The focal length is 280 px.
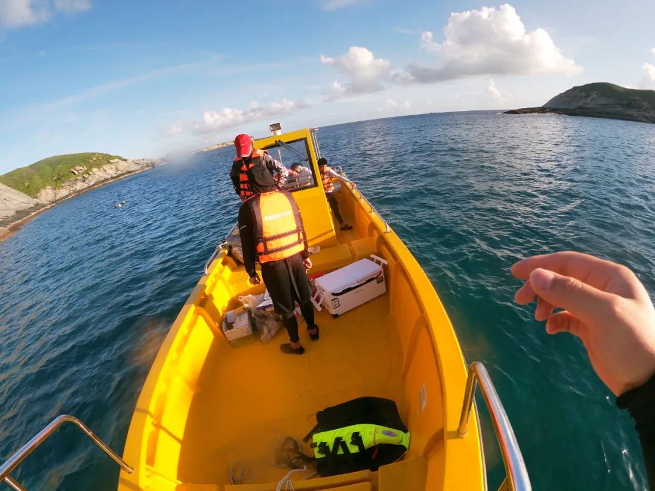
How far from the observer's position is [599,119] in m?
57.5

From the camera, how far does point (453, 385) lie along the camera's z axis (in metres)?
2.24

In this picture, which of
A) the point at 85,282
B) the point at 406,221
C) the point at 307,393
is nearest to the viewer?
the point at 307,393

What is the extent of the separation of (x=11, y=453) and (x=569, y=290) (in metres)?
9.10

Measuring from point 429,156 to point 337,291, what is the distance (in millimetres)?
23396

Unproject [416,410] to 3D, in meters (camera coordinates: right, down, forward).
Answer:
(0.91, 1.69, 2.90)

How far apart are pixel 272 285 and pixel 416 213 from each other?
9.19 meters

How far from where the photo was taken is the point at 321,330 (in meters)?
4.52

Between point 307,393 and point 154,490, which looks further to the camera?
point 307,393

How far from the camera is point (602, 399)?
4.04 m

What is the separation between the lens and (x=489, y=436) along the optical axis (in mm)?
3688

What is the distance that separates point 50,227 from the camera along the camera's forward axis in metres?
33.5

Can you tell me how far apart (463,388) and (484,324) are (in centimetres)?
386

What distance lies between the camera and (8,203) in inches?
2000

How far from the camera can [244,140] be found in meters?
3.62

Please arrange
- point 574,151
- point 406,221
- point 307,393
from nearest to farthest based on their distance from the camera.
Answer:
1. point 307,393
2. point 406,221
3. point 574,151

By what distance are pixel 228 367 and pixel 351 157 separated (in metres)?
30.2

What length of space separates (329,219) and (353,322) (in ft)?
7.73

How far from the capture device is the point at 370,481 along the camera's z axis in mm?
2268

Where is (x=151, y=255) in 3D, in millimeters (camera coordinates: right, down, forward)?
(-8732, 496, 14062)

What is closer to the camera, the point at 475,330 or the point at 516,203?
the point at 475,330

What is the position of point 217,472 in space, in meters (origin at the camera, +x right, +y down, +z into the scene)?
(-1.14, 2.36, 2.94)

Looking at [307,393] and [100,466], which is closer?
[307,393]
